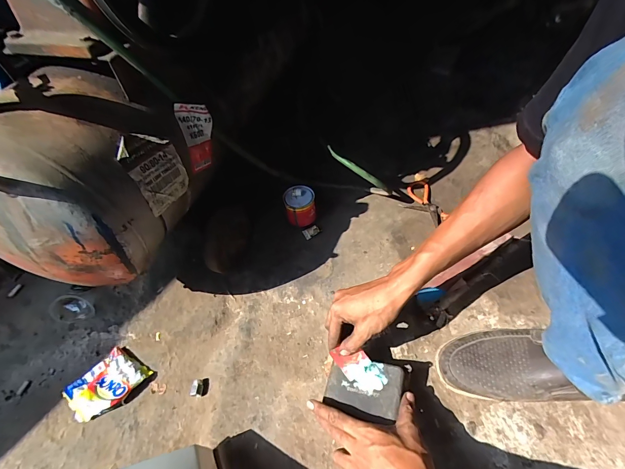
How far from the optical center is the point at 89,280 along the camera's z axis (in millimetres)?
464

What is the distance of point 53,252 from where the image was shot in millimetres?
401

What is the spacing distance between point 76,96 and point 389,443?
59.2cm

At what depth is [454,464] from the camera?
43.2 cm

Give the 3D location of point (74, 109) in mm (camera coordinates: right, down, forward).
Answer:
(-304, -160, 403)

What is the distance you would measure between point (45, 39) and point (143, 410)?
1.880ft

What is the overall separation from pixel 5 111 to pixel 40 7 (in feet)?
0.500

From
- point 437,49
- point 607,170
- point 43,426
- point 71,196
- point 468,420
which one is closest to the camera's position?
point 607,170

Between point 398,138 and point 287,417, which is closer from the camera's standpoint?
point 287,417

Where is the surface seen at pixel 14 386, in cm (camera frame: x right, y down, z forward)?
(-54.7, 27.8, 58.0)

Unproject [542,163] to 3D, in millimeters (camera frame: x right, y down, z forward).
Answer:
(166, -51, 228)

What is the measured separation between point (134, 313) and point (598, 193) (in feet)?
2.447

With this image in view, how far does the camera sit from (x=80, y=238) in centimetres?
39.1

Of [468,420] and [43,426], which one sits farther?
[43,426]

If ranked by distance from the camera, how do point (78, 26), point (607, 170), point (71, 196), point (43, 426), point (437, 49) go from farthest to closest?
point (437, 49)
point (43, 426)
point (78, 26)
point (71, 196)
point (607, 170)

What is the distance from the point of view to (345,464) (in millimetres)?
416

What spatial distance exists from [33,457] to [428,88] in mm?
1598

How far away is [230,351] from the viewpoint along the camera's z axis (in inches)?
23.49

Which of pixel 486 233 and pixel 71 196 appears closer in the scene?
pixel 71 196

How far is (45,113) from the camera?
382mm

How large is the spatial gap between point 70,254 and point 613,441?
30.28 inches

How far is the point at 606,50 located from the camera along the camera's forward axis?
0.631 feet

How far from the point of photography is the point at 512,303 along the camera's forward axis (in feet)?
1.914
